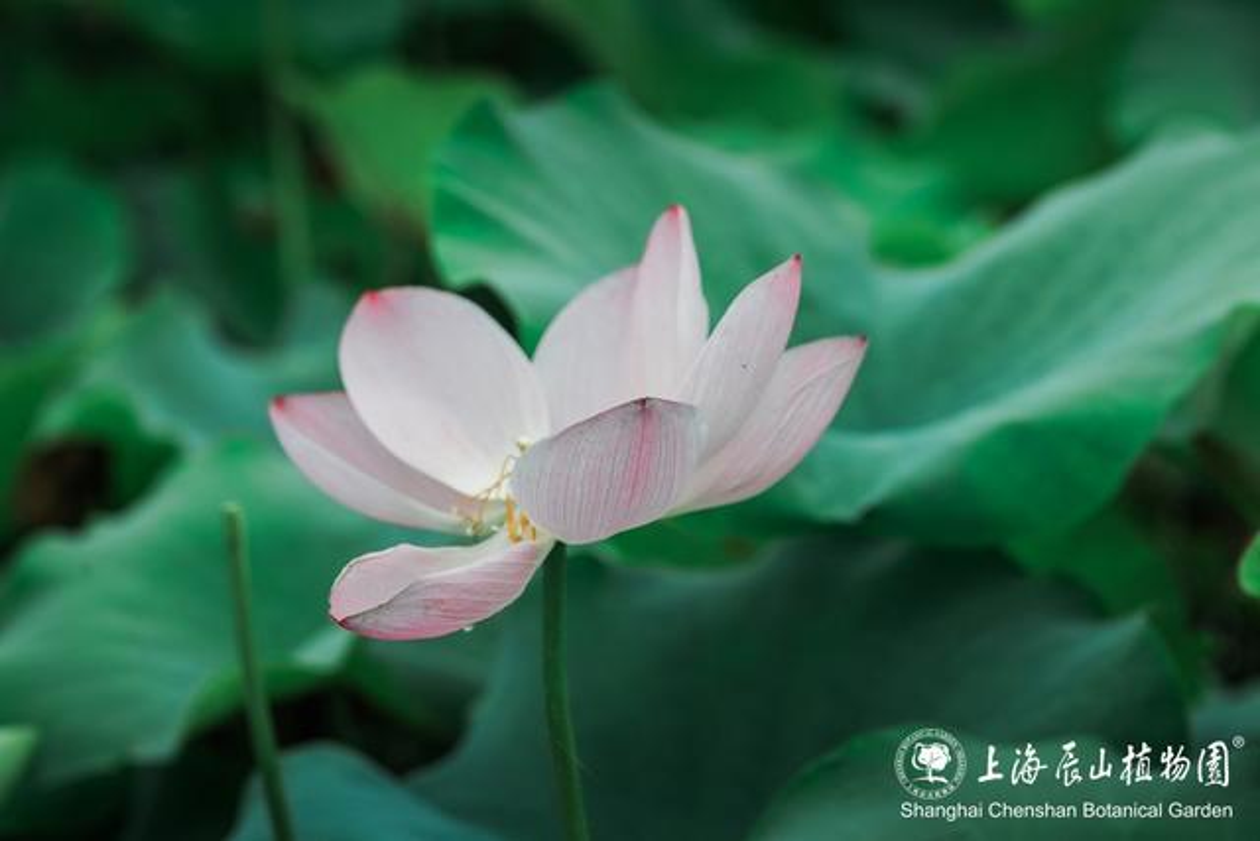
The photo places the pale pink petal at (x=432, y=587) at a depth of 87 centimetres.
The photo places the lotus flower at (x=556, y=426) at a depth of 100 centimetres.
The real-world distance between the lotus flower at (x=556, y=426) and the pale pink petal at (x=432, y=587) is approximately 15 centimetres.
